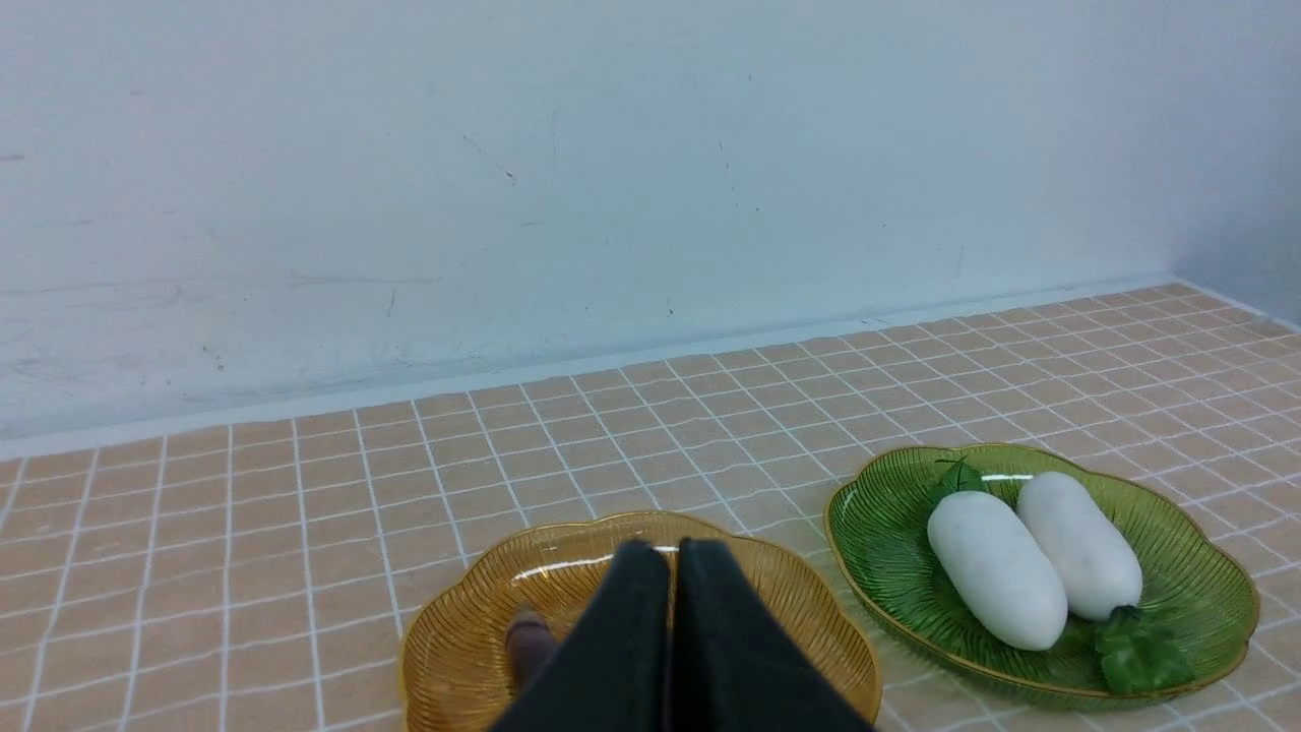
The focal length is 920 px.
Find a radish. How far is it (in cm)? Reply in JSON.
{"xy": [1000, 570], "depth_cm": 54.7}
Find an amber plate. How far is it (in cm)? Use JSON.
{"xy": [544, 567], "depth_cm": 56.5}
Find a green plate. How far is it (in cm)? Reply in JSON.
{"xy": [1199, 591], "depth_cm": 59.5}
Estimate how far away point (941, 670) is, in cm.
53.4
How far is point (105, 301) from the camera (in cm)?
72.2
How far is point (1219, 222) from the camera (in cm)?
115.4
